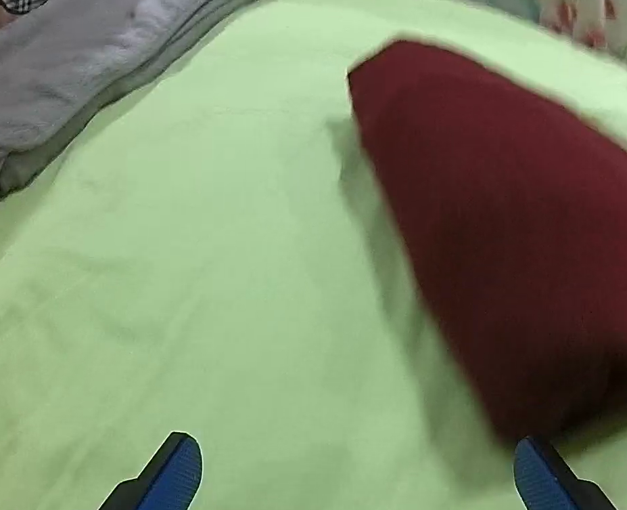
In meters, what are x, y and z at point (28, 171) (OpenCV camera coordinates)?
(-0.229, -0.075, 0.276)

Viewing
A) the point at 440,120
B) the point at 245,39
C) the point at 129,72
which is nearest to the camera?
the point at 440,120

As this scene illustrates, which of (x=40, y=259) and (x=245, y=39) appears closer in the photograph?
(x=40, y=259)

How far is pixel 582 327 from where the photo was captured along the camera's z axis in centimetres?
11.2

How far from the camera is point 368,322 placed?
0.19 meters

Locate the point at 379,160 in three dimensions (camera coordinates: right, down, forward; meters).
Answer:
(0.036, -0.054, 0.233)

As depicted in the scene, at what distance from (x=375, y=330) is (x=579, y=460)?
11.5cm

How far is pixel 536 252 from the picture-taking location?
136mm

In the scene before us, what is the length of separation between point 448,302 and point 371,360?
0.141ft

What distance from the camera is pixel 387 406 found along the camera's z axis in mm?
164

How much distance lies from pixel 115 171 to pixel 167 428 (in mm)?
203

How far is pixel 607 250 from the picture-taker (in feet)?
0.41

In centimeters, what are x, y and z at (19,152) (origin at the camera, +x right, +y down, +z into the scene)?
(-23.2, -9.0, 26.4)

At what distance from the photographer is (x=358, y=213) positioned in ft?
0.81

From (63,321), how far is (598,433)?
27.4 centimetres

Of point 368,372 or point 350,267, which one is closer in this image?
point 368,372

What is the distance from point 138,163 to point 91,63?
147 millimetres

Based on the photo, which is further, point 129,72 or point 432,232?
point 129,72

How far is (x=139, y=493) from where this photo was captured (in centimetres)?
7.9

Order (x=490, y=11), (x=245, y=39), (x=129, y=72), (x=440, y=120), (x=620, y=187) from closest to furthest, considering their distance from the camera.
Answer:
(x=620, y=187) → (x=440, y=120) → (x=129, y=72) → (x=245, y=39) → (x=490, y=11)

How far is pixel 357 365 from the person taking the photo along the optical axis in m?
0.18

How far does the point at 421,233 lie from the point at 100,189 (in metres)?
0.22

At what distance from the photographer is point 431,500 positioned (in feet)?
0.45
